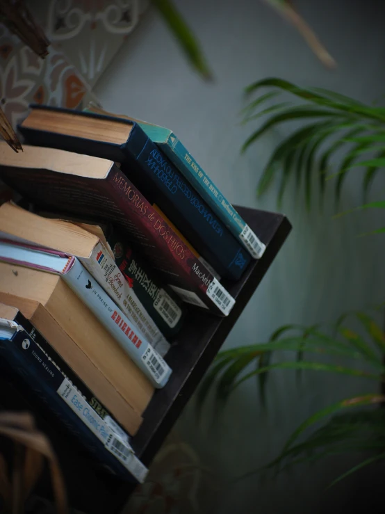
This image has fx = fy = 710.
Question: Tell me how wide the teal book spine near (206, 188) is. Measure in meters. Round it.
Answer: 0.02 meters

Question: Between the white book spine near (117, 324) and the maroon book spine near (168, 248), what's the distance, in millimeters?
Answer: 102 millimeters

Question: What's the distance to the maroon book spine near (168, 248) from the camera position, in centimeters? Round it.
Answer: 78 centimeters

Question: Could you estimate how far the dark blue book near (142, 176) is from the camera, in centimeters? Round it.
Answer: 76 centimeters

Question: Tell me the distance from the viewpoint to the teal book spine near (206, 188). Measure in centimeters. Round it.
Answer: 81 centimeters

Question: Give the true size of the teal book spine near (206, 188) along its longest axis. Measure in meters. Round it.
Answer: 0.20 meters

